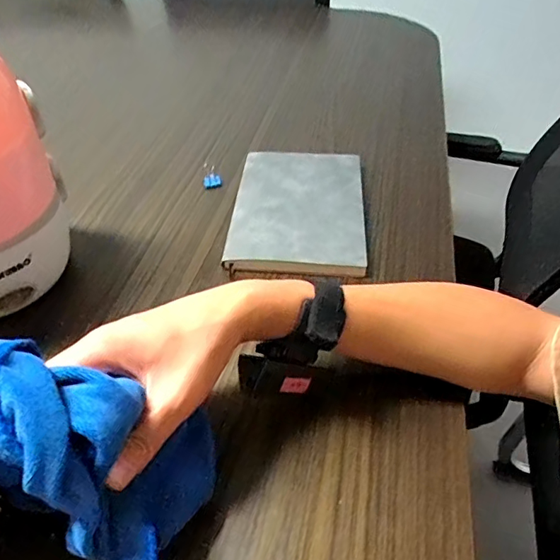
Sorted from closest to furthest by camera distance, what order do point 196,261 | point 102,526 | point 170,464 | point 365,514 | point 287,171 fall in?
point 102,526, point 170,464, point 365,514, point 196,261, point 287,171

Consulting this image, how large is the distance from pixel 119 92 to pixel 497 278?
1.22 m

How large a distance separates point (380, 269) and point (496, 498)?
939 millimetres

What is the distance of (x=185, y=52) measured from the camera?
4.457ft

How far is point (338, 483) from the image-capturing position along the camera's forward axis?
350 mm

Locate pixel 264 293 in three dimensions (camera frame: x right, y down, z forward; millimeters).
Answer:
(-10, 9, 332)

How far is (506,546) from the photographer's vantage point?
116.9 cm

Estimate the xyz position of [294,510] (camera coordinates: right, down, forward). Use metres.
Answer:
(0.010, 0.157, 0.338)

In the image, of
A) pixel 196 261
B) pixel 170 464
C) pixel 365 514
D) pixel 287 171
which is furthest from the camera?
pixel 287 171

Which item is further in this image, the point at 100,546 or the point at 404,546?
the point at 404,546

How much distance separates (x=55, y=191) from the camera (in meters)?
0.46

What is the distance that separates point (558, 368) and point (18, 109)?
457 mm

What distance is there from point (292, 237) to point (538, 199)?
748 millimetres

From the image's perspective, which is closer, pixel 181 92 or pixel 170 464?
pixel 170 464

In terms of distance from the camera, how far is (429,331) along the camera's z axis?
362mm

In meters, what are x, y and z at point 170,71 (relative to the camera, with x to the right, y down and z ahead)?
(-0.317, -0.602, 1.426)

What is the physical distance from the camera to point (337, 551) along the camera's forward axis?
12.59 inches

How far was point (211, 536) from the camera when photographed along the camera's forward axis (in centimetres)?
32.6

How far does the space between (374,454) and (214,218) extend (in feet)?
1.03

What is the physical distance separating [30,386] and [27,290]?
231 millimetres

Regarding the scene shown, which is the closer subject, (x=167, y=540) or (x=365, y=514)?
(x=167, y=540)

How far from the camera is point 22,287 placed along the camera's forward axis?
0.44 m

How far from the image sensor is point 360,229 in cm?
53.3
